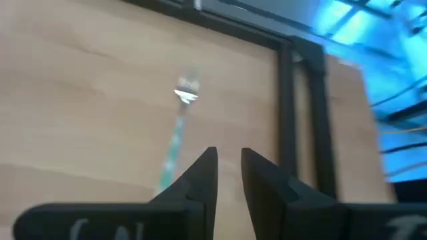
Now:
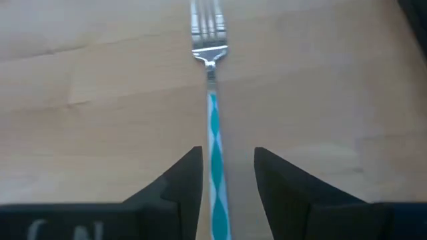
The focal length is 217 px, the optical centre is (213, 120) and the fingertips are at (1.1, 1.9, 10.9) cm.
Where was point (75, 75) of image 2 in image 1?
[101, 72]
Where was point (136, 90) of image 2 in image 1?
[136, 97]
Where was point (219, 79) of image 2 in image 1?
[188, 111]
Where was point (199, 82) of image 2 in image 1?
[173, 107]
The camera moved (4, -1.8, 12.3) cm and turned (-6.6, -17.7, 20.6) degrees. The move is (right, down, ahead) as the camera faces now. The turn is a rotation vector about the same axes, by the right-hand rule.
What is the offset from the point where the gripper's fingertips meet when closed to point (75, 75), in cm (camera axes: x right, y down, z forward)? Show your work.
In image 1: (101, 72)
Lens distortion: small
With the camera's turn undone = (101, 72) rotated by (6.6, 17.7, -20.6) degrees = (161, 80)
Disparity in x = 161 − 75 = 86 px
Pixels from centre = 161 − 213 = -52 px
Depth = (focal length × move right − pixels from centre × move ahead) ÷ disparity = (217 × 4 − (-52) × 12.3) ÷ 86 = (868 − (-639.6)) ÷ 86 = 1507.6 ÷ 86 = 17.5 cm
Right of the camera ≈ -11.2 cm
Down from the camera ≈ -3.8 cm
From the fingertips = (right, down, depth) − fingertips = (-11.2, -3.8, 17.5) − (1.1, 1.9, 10.9) = (-12.3, -5.7, 6.6) cm
Is that point where the fingertips would close? no
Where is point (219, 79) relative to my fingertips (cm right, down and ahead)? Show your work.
In image 1: (188, 111)
Lens distortion: small
With the camera's turn undone = (188, 111) rotated by (6.6, 17.7, -20.6) degrees = (248, 83)
Disparity in x = 248 − 219 = 29 px
Pixels from centre = 248 − 213 = 35 px
Depth = (focal length × move right − pixels from centre × move ahead) ÷ disparity = (217 × 4 − 35 × 12.3) ÷ 29 = (868 − 430.5) ÷ 29 = 437.5 ÷ 29 = 15.1 cm
Right of the camera = (x − centre x) × depth ÷ focal length = (219 − 213) × 15.1 ÷ 217 = 0.4 cm
Down from the camera = (y − centre y) × depth ÷ focal length = (79 − 120) × 15.1 ÷ 217 = -2.9 cm
From the fingertips = (right, down, depth) − fingertips = (0.4, -2.9, 15.1) − (1.1, 1.9, 10.9) = (-0.7, -4.8, 4.2) cm
Is that point where the fingertips would close? no
